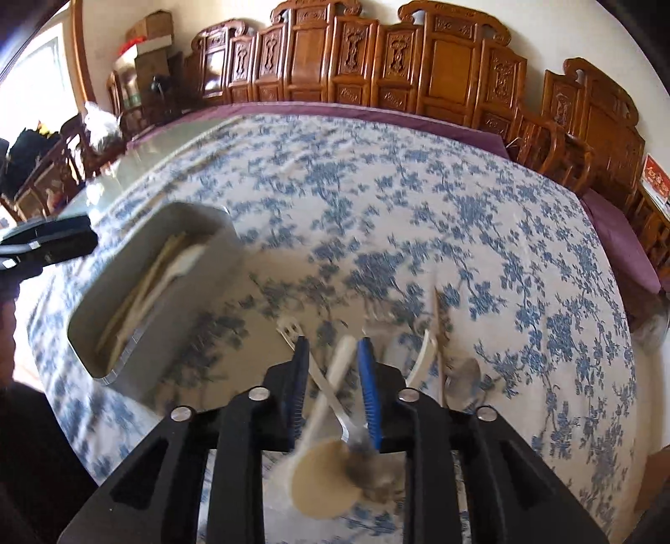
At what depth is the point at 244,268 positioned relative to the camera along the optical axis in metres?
0.265

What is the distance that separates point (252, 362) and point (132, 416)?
0.453 feet

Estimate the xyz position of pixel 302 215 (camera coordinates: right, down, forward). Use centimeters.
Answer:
(-3.9, -8.5, 31.6)

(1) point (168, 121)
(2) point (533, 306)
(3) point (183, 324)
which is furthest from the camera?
(1) point (168, 121)

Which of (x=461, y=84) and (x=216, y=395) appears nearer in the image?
(x=216, y=395)

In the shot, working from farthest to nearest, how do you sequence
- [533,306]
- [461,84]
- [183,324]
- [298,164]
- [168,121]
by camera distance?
[168,121] → [461,84] → [298,164] → [533,306] → [183,324]

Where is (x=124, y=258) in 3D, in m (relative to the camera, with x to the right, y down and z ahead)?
(-0.240, -0.027, 0.224)

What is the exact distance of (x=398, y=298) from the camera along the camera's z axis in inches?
9.42

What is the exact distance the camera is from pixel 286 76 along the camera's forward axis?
3.467 feet

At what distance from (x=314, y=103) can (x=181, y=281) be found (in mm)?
1249

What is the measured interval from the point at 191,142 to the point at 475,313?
28.65 inches

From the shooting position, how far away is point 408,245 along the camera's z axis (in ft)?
0.925

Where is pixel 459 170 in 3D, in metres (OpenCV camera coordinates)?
(0.232, -0.205, 0.401)

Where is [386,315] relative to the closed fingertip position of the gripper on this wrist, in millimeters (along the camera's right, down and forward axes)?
(47, -7, 99)

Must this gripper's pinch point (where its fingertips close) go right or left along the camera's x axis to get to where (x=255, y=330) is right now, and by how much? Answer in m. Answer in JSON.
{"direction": "left", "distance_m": 0.071}

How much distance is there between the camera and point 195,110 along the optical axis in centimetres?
129.3

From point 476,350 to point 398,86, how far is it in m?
1.210

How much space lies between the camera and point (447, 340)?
0.211 metres

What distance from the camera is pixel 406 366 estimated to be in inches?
7.81

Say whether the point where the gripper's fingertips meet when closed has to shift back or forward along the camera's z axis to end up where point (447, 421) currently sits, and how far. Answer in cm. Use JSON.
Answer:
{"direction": "back", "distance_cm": 6.1}

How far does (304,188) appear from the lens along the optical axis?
353 mm

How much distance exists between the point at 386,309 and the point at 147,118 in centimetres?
193.8

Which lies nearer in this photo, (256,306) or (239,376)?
(239,376)

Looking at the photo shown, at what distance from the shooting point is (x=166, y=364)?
191mm

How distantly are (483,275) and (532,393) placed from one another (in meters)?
0.141

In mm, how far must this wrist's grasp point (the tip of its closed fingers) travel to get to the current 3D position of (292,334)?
96

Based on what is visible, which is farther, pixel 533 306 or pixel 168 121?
pixel 168 121
